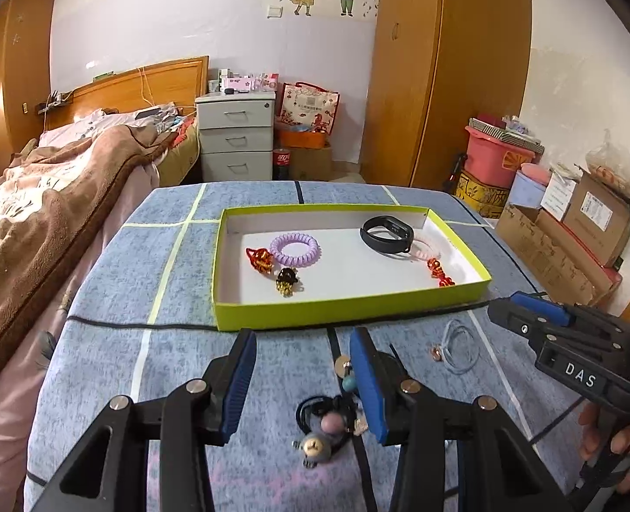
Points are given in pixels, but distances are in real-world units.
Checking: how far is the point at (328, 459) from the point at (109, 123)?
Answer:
About 1.73 m, straight-line.
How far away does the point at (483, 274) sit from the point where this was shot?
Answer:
Somewhere near 0.25 m.
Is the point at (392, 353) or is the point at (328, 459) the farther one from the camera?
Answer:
The point at (392, 353) is deeper.
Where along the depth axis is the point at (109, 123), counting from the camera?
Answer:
Somewhere near 1.05 m.
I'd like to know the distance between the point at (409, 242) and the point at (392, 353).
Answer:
That's roughly 0.14 m.
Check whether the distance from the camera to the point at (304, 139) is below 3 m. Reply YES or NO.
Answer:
YES
